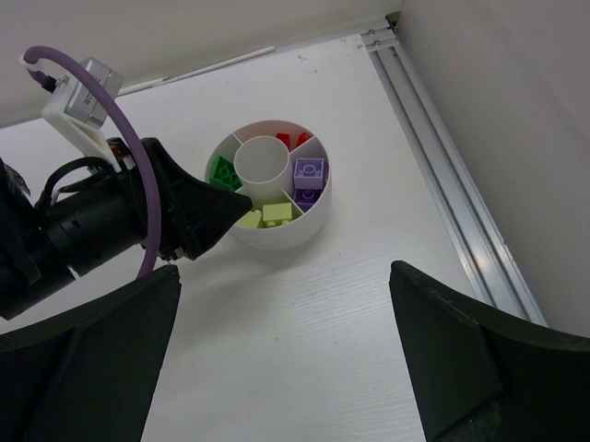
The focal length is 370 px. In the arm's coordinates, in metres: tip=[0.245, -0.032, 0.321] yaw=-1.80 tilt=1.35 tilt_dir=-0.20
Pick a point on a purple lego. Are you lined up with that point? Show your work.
Purple lego: at (308, 175)
Spot straight below the gripper: (328, 359)
Error right in the picture: about -0.009 m
Error up in the picture: about 0.185 m
Picture right, in the arm's axes = (cos(yaw), sin(yaw)) = (cos(-1.80), sin(-1.80)) = (-0.227, -0.974)
Picture up, in the arm's axes = (-sin(yaw), cos(yaw)) = (0.974, -0.227)
Move = error right * picture right + error up * picture up = -0.009 * (-0.227, -0.974) + 0.185 * (0.974, -0.227) = (0.182, -0.033) m
Target = tip + move = (0.245, -0.032) + (0.182, -0.033) = (0.427, -0.065) m
Distance to move = sqrt(0.182^2 + (-0.033)^2) = 0.185 m
Lined up (within 0.02 m)? 0.185 >= 0.02, so no
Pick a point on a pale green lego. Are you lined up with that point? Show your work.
Pale green lego: at (254, 218)
Spot straight below the gripper: (328, 359)
Error right in the picture: about -0.069 m
Error up in the picture: about 0.137 m
Picture right, in the arm's axes = (cos(yaw), sin(yaw)) = (cos(-1.80), sin(-1.80)) = (-0.227, -0.974)
Picture up, in the arm's axes = (-sin(yaw), cos(yaw)) = (0.974, -0.227)
Move = error right * picture right + error up * picture up = -0.069 * (-0.227, -0.974) + 0.137 * (0.974, -0.227) = (0.149, 0.036) m
Target = tip + move = (0.245, -0.032) + (0.149, 0.036) = (0.394, 0.004) m
Distance to move = sqrt(0.149^2 + 0.036^2) = 0.153 m
Lined up (within 0.02 m)? 0.153 >= 0.02, so no
